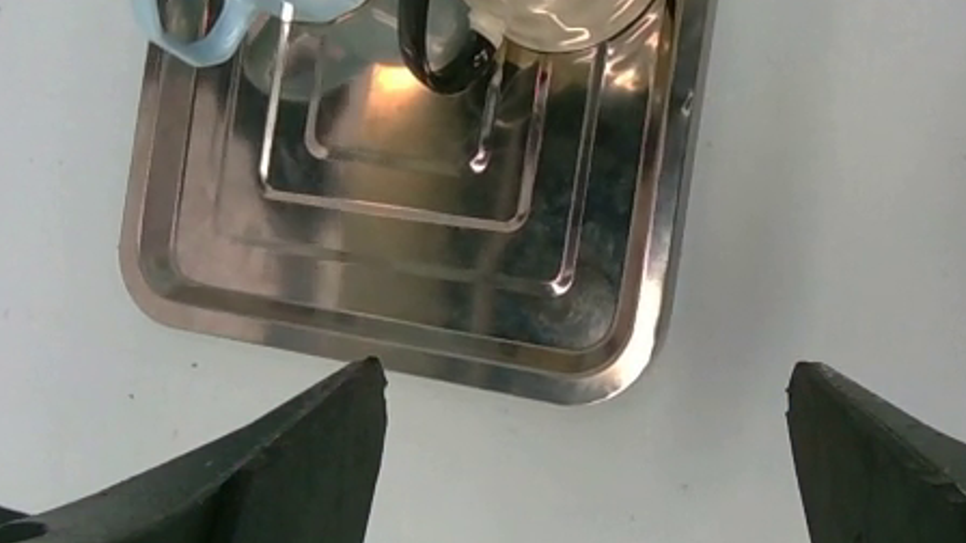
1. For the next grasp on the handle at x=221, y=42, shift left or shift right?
left
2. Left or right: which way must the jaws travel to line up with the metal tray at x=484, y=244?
left
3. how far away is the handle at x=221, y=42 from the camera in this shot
~366 mm
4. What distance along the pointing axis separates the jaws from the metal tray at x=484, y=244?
~153 mm
